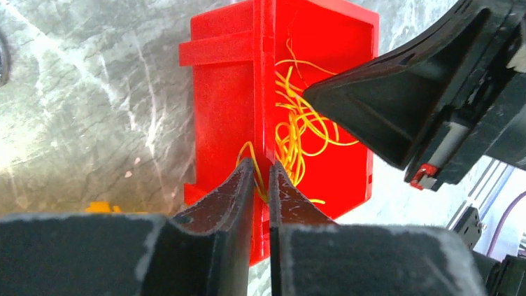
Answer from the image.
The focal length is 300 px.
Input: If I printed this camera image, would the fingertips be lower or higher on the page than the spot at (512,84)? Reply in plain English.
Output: In the camera image, the fingertips appear lower than the spot at (512,84).
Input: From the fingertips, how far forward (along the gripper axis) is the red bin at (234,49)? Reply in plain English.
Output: Something like 5.3 centimeters.
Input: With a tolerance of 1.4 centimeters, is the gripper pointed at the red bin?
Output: no
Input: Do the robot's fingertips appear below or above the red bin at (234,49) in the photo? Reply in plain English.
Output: The robot's fingertips appear below the red bin at (234,49) in the photo.
